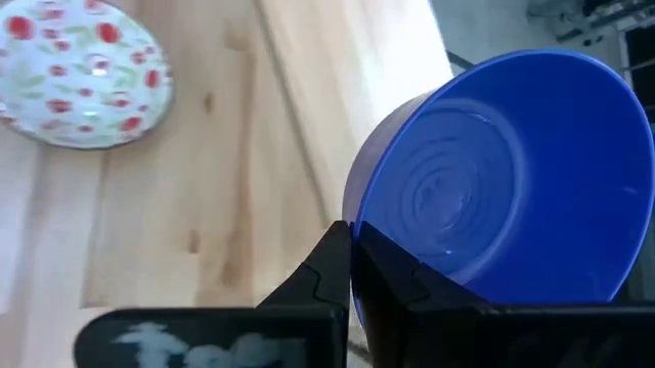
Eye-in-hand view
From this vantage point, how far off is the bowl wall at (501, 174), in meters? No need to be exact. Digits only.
0.16
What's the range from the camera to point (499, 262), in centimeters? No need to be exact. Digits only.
16
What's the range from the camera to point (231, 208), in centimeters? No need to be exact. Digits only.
34
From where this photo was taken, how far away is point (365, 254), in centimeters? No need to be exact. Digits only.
9
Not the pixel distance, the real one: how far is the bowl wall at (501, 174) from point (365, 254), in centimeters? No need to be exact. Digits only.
10
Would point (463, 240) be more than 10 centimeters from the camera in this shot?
Yes.
